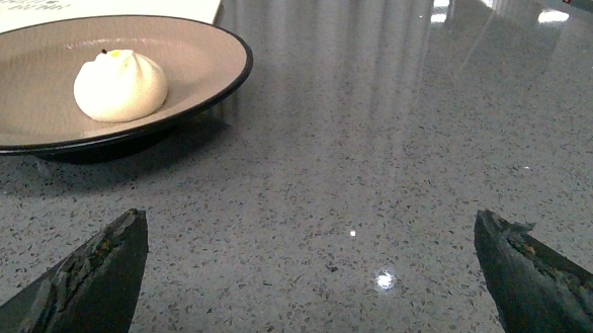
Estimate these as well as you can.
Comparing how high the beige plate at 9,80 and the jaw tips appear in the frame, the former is higher.
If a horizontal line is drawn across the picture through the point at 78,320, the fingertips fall above it.
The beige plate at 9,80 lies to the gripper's left.
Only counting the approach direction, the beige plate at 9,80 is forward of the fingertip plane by 20.3 cm.
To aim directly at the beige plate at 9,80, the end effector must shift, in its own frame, down.
